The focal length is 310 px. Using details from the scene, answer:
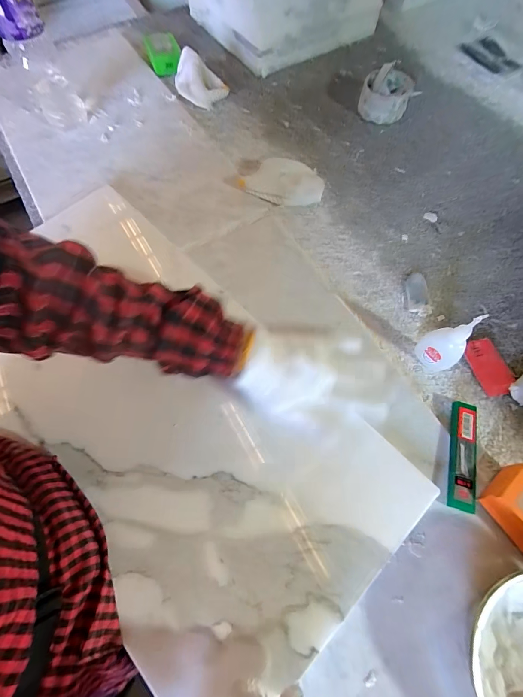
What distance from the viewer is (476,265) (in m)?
0.45

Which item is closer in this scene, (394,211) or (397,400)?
(397,400)

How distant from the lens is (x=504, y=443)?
13.88 inches

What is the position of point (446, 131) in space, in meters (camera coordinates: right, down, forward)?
(0.320, -0.375, 0.537)

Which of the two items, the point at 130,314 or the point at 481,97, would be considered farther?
the point at 481,97

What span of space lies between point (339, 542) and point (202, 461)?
157 mm

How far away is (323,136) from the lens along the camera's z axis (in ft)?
1.76

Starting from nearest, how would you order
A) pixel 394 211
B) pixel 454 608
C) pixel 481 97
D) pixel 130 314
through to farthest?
pixel 130 314 → pixel 454 608 → pixel 394 211 → pixel 481 97

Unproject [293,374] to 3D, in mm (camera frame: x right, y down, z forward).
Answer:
(32, 27, 312)

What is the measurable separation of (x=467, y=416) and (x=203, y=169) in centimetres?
51.2

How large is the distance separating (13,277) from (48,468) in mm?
189

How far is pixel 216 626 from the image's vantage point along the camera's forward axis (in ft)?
0.91

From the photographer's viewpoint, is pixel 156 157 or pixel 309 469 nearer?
pixel 309 469

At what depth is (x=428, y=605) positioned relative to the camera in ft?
0.95

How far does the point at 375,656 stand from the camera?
27.5 centimetres

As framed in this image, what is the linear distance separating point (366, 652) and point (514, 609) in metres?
0.14

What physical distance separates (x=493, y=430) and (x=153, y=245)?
49.3 centimetres

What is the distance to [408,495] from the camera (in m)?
0.31

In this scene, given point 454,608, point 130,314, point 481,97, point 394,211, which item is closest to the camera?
point 130,314

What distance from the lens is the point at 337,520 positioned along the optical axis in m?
0.30

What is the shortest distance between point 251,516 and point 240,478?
0.04 metres

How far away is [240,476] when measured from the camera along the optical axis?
1.056 feet

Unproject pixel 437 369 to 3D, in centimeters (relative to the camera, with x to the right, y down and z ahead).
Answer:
(21.6, 2.6, 38.1)
